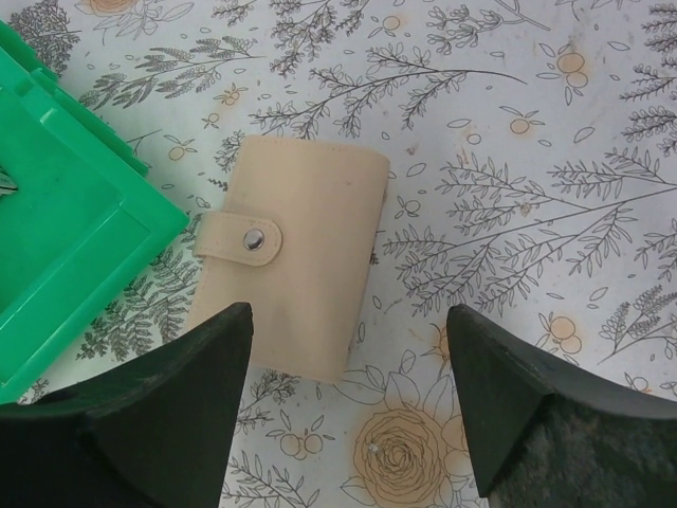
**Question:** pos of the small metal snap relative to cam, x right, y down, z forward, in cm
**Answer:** (-4.2, -0.8, 20.3)

